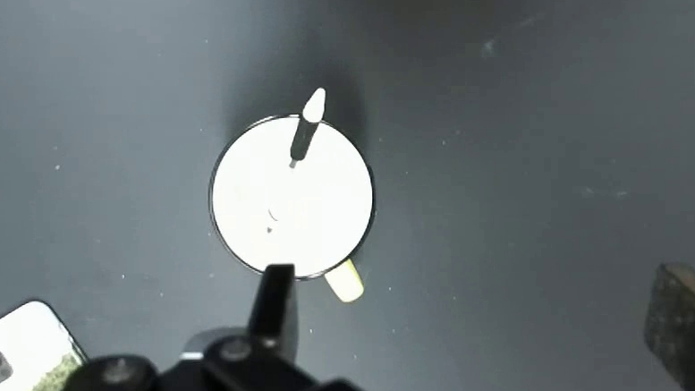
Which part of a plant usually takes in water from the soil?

The roots

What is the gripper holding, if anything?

Nothing that can be seen

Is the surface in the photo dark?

Yes, dark grey

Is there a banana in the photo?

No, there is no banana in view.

How much further from the camera does pixel (665,216) appear to be than pixel (668,307)?

Roughly 0.342 m.

in the picture how much farther away pixel (517,17) is than the pen at (306,135)

Pixel (517,17) is farther by 0.096 m.

From where this photo was taken, how far away is pixel (328,263)?

I'd say 0.380 m.

I want to know how far the pen at (306,135) is from pixel (517,17).

Around 0.194 m.

